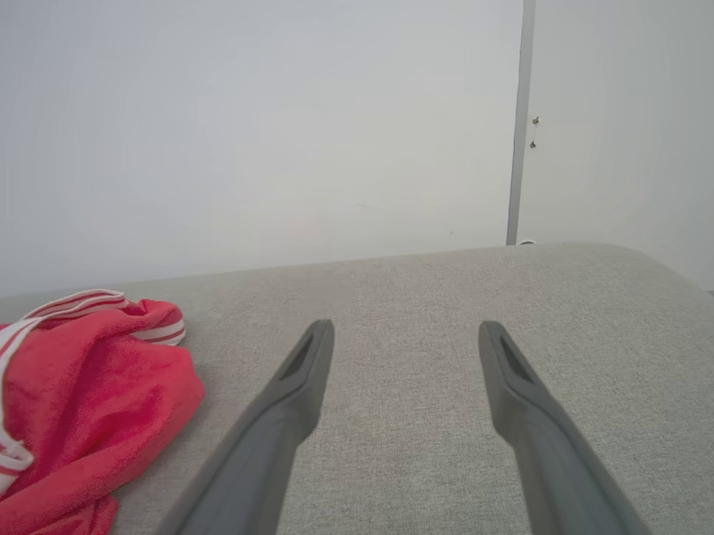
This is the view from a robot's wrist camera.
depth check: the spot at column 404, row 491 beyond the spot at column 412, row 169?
No

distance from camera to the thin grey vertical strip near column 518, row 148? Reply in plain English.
The thin grey vertical strip near column 518, row 148 is at a depth of 58.9 cm.

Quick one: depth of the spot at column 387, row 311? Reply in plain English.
Relative to the camera, the spot at column 387, row 311 sits at a depth of 33.7 cm.

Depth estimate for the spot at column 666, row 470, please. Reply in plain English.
The camera is separated from the spot at column 666, row 470 by 17.9 cm.

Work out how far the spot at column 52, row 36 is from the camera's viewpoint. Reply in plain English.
The image puts the spot at column 52, row 36 at a depth of 50.4 cm.

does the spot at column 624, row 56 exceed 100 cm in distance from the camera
No

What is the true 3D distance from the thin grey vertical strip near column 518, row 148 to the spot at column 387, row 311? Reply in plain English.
The straight-line distance between the thin grey vertical strip near column 518, row 148 and the spot at column 387, row 311 is 42.3 cm.

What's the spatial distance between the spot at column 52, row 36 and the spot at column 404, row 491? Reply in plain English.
In the real scene, the spot at column 52, row 36 and the spot at column 404, row 491 are separated by 66.6 cm, point to point.

